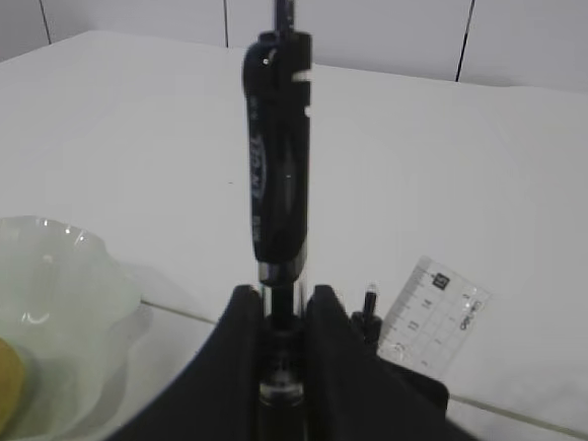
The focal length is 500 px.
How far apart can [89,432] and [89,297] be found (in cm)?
8.1

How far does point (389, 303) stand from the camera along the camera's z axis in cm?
37.2

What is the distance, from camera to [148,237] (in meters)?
0.43

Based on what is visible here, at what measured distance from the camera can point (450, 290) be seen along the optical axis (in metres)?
0.19

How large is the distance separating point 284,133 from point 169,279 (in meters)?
0.32

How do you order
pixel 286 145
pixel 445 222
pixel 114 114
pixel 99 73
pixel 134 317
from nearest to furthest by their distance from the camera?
pixel 286 145, pixel 134 317, pixel 445 222, pixel 114 114, pixel 99 73

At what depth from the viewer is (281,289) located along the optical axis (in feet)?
0.36

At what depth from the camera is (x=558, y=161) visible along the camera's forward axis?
1.813 feet

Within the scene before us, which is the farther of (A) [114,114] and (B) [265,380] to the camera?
(A) [114,114]

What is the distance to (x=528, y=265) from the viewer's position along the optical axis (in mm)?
412

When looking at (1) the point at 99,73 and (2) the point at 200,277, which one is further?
(1) the point at 99,73

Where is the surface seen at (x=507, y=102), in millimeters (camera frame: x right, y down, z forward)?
(294, -162, 688)

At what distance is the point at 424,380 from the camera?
7.66 inches

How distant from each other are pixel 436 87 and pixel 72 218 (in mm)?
534

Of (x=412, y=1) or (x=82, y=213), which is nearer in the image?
(x=82, y=213)

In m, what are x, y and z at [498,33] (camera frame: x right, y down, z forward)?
(0.294, -0.269, 0.716)

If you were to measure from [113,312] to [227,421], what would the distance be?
25.6cm

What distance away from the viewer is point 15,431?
28.0 centimetres

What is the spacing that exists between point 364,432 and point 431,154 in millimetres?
530

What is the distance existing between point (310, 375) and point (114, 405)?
24.1cm

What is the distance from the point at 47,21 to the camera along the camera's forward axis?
3.308ft

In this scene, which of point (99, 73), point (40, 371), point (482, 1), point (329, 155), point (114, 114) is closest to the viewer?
point (40, 371)

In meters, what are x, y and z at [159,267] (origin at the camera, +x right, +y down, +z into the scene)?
(-0.108, 0.037, 0.400)
